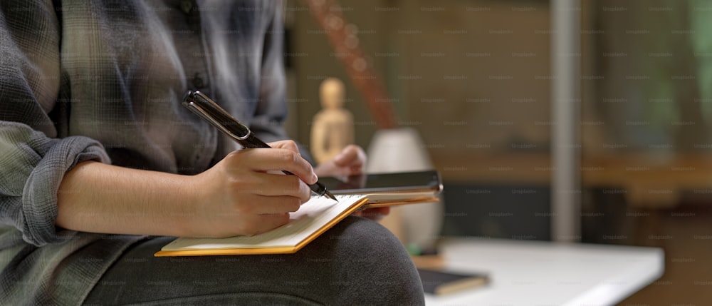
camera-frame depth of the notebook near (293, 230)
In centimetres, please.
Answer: 84.3
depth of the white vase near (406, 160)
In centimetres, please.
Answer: 175.2
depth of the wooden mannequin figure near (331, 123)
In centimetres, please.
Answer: 176.8
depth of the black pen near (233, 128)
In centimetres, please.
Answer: 81.8
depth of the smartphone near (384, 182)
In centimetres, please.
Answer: 100.1
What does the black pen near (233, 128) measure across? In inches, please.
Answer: 0.5
